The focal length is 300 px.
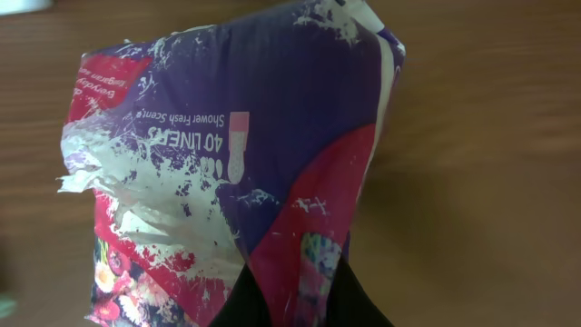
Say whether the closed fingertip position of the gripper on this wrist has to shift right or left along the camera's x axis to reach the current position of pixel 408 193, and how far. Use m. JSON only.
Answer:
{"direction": "right", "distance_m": 0.119}

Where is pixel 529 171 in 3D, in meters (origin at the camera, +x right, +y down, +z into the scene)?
(0.266, 0.010, 0.320)

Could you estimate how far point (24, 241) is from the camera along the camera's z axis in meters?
0.23

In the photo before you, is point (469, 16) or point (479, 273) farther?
point (469, 16)

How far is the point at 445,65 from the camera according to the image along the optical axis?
0.32 m

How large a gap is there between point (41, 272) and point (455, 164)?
384 millimetres

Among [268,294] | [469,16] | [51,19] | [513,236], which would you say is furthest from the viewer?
[469,16]

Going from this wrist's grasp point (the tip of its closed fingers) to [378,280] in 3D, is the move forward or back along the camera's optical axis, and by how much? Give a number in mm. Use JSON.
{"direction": "forward", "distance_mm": 178}

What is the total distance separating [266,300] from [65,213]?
248mm

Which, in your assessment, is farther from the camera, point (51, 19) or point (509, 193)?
point (509, 193)

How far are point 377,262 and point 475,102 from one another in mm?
207

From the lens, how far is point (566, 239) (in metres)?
0.32

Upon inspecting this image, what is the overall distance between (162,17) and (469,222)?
363 mm

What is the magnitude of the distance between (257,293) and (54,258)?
249 mm

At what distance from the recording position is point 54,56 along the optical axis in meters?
0.25

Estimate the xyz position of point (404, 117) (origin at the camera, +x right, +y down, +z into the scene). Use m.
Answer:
(0.120, -0.046, 0.303)

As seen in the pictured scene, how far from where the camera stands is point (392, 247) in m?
0.28

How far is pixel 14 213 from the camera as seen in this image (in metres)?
0.23

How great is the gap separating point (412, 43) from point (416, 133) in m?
0.10

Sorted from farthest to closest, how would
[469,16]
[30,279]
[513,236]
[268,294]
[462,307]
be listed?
[469,16] → [513,236] → [462,307] → [30,279] → [268,294]

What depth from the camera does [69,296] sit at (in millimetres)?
228

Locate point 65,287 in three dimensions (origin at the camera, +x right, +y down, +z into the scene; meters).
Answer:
(-0.174, 0.098, 0.229)

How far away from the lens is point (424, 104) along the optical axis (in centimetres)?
31.0

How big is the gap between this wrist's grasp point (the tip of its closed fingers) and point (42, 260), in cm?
23.8

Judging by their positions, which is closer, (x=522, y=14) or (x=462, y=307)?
(x=462, y=307)

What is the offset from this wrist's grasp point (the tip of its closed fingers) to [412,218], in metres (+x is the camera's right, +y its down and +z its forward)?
(0.123, 0.020, 0.193)

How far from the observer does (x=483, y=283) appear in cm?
29.0
